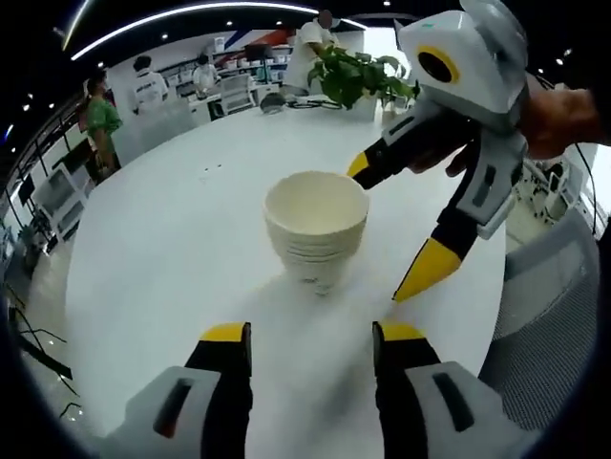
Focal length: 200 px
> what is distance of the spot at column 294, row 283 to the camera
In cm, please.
22.2cm.
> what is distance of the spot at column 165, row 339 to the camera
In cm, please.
16.1cm.
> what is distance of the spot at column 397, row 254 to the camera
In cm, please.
24.3cm.
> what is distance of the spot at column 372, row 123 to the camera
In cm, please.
65.5cm.
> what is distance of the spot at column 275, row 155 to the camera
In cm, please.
45.5cm.
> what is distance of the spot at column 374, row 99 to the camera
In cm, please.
63.1cm.
